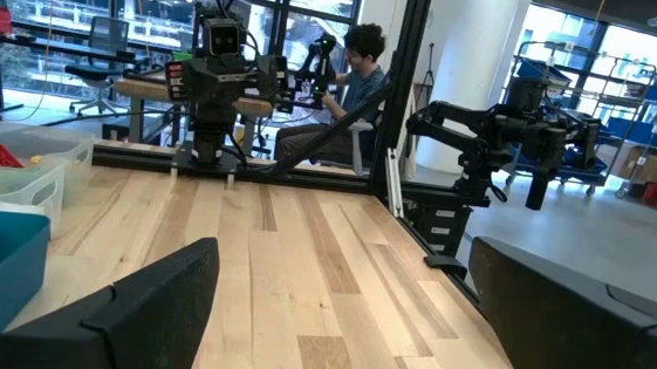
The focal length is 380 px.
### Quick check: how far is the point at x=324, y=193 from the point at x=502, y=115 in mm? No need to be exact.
409 mm

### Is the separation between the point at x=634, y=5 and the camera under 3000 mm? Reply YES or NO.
NO

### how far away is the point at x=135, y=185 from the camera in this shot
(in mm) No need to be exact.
638 mm

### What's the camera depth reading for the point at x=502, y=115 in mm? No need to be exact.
807 mm

